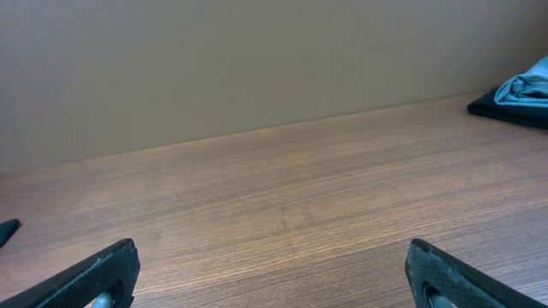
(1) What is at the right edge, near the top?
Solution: It is folded fabric, with a blue piece on top of a black one.
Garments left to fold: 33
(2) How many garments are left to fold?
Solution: There are 33 garments left to fold.
(3) What's the distance between the point at (294, 155) and the plain wall at (256, 59)?
Solution: 0.211 meters.
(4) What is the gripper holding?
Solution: The gripper isn't holding anything.
(5) What is the depth value of the point at (328, 121)?
Solution: 0.630 meters.
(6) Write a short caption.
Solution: An open gripper reaches over a mostly bare wooden surface in front of a plain wall.
